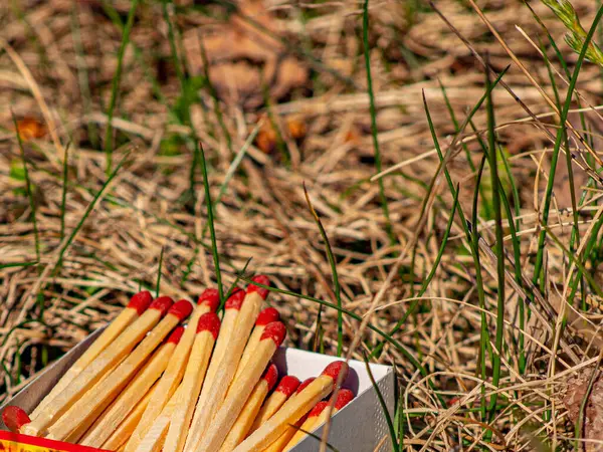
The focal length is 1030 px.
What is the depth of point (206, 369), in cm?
14.2
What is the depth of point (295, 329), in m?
0.184
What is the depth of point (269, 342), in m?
0.141
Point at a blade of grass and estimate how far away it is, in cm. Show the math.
Pixel: (499, 251)
Endpoints: (487, 70), (490, 435)
Span in the image = √((490 - 487)² + (435 - 70)²) = 365 px
Real span ≈ 4.6 cm
Distance from the camera = focal length · real span / span in the image = 1030 · 4.6 / 365 = 13.0 cm
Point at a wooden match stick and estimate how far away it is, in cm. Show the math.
Pixel: (99, 367)
Endpoints: (25, 433), (170, 298)
Span in the image = √((170 - 25)² + (433 - 298)²) = 198 px
Real span ≈ 2.7 cm
Distance from the camera = focal length · real span / span in the image = 1030 · 2.7 / 198 = 14.0 cm
